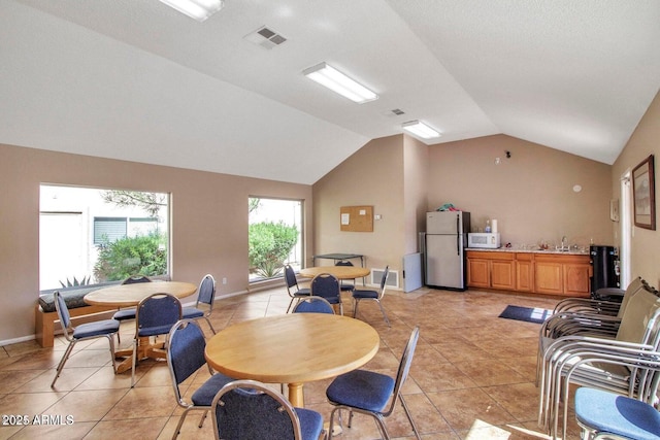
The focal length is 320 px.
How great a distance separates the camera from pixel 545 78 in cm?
292

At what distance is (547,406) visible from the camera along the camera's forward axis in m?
1.95

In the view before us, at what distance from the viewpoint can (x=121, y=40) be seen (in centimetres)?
306

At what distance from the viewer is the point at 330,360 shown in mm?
1607

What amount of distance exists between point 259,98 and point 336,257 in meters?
3.51

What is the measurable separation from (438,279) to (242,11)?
584 centimetres

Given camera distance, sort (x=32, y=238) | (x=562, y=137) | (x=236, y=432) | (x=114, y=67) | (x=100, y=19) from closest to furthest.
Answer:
1. (x=236, y=432)
2. (x=100, y=19)
3. (x=114, y=67)
4. (x=32, y=238)
5. (x=562, y=137)

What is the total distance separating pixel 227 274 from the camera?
241 inches

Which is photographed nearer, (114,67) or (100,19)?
(100,19)

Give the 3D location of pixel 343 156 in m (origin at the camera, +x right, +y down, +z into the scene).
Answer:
(0.32, -1.45, 7.24)

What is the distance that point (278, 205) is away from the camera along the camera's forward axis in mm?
7383

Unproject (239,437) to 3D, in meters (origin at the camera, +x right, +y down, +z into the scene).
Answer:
(-0.36, 0.86, 1.27)

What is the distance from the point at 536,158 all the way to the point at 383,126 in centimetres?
310

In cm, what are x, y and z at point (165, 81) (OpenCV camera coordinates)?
(-193, -162, 376)

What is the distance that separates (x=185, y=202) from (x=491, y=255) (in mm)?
5756

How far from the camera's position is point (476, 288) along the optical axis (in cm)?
652

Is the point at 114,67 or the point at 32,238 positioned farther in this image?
the point at 32,238

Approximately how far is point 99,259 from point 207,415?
12.1 feet

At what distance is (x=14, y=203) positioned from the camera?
3.85 meters

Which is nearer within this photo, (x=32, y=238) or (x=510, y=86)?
(x=510, y=86)

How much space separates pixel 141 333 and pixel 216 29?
2787 mm

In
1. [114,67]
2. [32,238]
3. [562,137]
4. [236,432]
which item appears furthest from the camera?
[562,137]

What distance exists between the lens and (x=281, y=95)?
14.4ft
